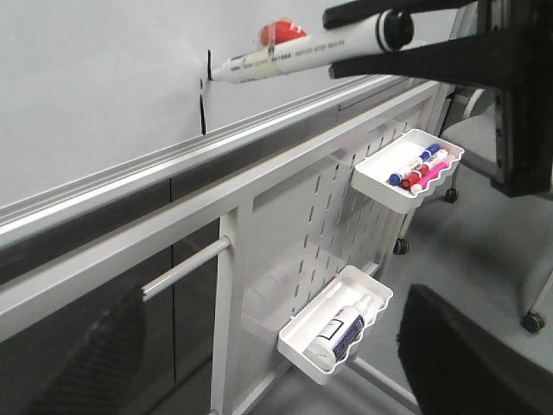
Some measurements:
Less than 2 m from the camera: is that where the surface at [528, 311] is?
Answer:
yes
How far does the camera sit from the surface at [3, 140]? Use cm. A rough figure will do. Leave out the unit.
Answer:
19
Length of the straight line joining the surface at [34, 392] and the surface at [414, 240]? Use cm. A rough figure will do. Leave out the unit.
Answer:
167
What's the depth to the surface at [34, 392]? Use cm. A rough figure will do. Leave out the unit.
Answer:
6
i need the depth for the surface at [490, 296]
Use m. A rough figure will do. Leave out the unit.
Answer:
1.42
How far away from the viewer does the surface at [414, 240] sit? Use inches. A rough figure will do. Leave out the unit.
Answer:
64
